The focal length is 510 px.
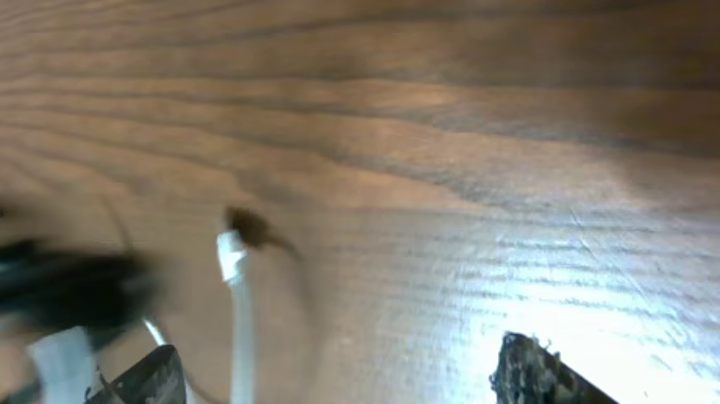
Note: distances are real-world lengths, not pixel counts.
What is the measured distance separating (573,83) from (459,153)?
36 mm

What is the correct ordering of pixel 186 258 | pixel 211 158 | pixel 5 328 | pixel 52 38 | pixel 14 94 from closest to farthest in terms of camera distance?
pixel 211 158 → pixel 186 258 → pixel 52 38 → pixel 14 94 → pixel 5 328

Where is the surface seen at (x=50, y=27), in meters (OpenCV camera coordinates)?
(-0.167, -0.095, 0.264)

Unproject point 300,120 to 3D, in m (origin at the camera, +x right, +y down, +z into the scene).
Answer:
(-0.022, -0.029, 0.183)

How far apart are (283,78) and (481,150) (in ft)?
0.255

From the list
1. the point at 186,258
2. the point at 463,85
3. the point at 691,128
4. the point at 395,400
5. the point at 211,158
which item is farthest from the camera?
the point at 186,258

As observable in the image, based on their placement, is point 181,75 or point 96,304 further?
point 96,304

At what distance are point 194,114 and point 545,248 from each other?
14.9cm

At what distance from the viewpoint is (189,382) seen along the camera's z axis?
254 mm

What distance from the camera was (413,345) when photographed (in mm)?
175

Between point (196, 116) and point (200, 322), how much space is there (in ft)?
0.323

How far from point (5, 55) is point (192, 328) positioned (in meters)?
0.212

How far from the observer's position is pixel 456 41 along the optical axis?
14.7 centimetres

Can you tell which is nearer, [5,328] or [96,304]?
[96,304]

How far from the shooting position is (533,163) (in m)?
0.142

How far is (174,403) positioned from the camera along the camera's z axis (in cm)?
9.5

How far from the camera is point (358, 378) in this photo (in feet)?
0.627

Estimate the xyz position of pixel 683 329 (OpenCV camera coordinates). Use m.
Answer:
(0.081, 0.032, 0.130)

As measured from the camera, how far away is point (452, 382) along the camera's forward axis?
16.9 centimetres

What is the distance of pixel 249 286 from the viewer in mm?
215

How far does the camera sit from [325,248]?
188 millimetres

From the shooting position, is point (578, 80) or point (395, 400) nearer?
point (578, 80)

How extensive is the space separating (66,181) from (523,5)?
10.42 inches
